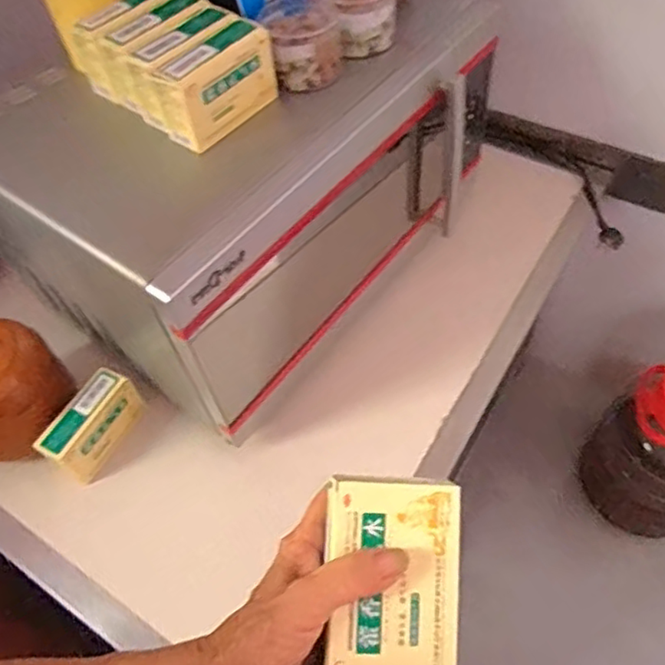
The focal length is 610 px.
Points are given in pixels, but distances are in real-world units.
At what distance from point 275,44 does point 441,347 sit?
0.387 metres

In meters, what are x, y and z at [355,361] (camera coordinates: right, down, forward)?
(0.028, 0.035, 0.743)

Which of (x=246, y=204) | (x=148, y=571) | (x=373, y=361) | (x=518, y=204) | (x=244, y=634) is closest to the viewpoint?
(x=244, y=634)

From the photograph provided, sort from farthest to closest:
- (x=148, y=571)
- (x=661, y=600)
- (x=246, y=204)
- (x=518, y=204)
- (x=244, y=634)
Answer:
(x=661, y=600), (x=518, y=204), (x=148, y=571), (x=246, y=204), (x=244, y=634)

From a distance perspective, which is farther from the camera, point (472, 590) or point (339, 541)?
point (472, 590)

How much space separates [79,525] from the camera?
68.2 centimetres

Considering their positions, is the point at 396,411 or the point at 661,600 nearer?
the point at 396,411

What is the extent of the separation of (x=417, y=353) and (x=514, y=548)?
0.755 meters

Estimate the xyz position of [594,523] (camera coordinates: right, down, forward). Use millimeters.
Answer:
(523, 381, 1225)

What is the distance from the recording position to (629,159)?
874mm

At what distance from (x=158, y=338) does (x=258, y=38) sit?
0.340m

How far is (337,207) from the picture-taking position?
2.913 ft

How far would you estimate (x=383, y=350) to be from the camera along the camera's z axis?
2.454ft

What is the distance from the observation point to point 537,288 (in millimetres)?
790

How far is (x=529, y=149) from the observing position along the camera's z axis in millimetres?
970

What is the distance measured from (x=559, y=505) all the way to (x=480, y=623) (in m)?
0.303

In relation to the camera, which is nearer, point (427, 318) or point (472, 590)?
point (427, 318)

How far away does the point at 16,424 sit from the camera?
69.7 cm

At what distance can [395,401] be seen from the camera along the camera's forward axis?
0.715 m

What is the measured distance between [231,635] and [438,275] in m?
0.553

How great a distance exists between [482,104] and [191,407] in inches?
19.36

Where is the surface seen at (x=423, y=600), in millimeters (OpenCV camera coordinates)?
(49, 143, 333)

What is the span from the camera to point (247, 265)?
51.2 centimetres
